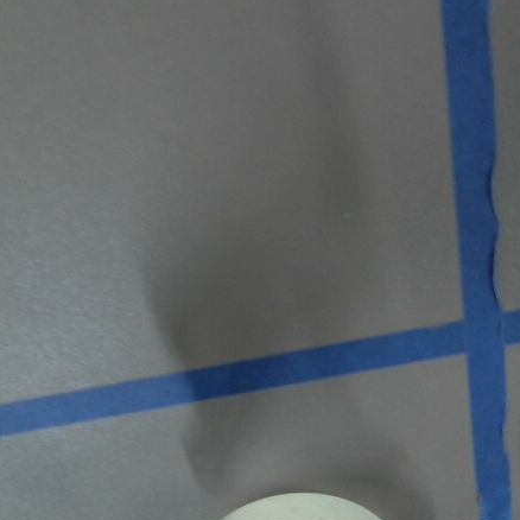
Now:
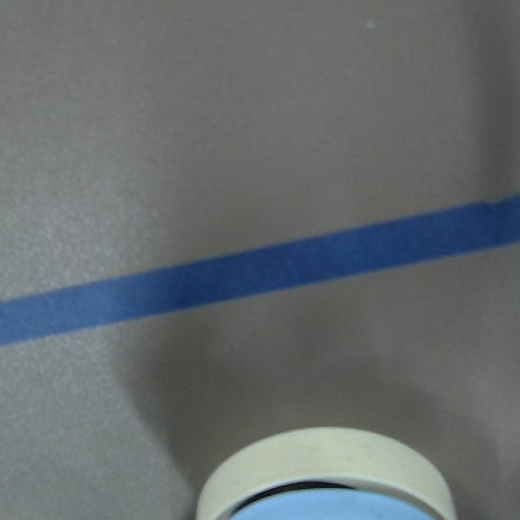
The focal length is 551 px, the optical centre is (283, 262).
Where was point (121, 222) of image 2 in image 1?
[159, 331]
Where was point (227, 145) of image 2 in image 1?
[242, 279]
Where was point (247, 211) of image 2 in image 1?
[255, 325]
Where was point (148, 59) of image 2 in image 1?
[190, 221]
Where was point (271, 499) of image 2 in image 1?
out of view
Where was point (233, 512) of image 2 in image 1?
out of view
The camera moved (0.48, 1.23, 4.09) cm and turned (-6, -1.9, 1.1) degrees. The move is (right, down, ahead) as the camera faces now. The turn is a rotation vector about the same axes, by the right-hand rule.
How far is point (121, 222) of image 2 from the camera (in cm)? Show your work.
Same point in image 1: (159, 331)
Lens distortion: small
Without the rotation = (159, 331) rotated by (6, 1.9, -1.1) degrees = (180, 275)
Parallax in x = 180 - 121 = 59 px
Pixels from centre = 180 - 283 = -103 px
Depth = (focal length · move right - pixels from centre · move ahead) / parallax = (551 · 0.48 - (-103) · 4.09) / 59 = (264.48 - (-421.27)) / 59 = 685.75 / 59 = 11.6 cm
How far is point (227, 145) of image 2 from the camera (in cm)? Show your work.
Same point in image 1: (242, 279)
Lens distortion: small
Without the rotation = (242, 279) rotated by (6, 1.9, -1.1) degrees = (260, 222)
Parallax in y = 222 - 145 = 77 px
Pixels from centre = 222 - 262 = -40 px
Depth = (focal length · move down - pixels from centre · move ahead) / parallax = (551 · 1.23 - (-40) · 4.09) / 77 = (677.73 - (-163.6)) / 77 = 841.33 / 77 = 10.9 cm
